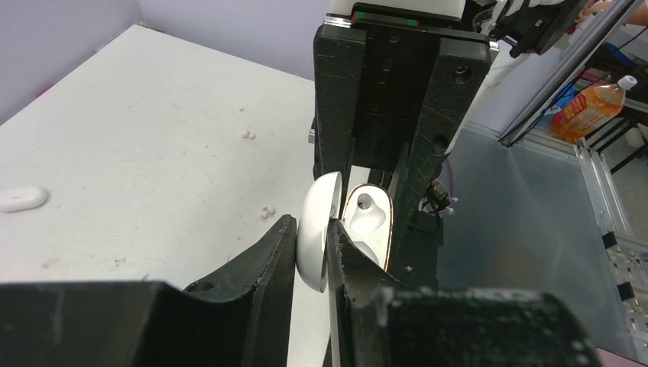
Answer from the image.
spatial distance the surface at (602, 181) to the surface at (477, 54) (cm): 96.6
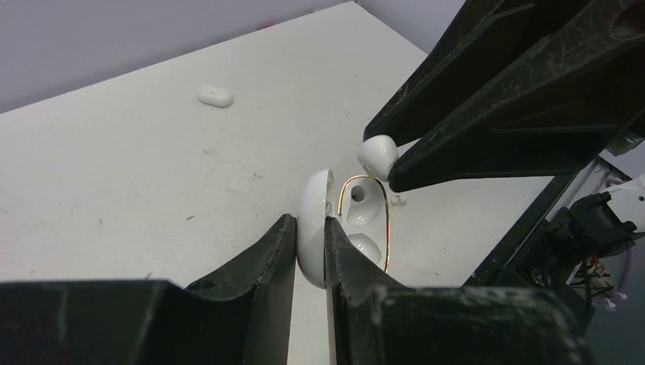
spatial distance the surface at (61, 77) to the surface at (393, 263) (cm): 66.2
